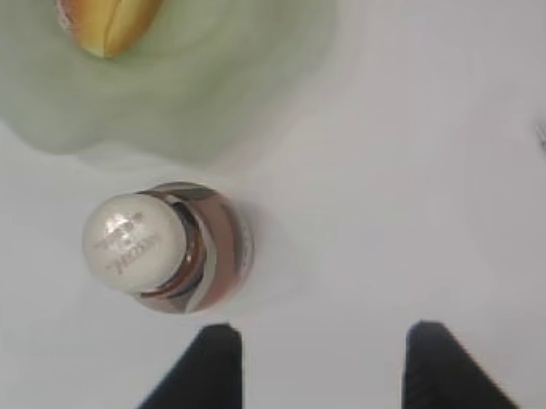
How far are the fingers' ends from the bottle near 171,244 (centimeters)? 14.0
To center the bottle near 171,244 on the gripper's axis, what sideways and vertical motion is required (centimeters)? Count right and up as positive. [-4.7, -3.9]
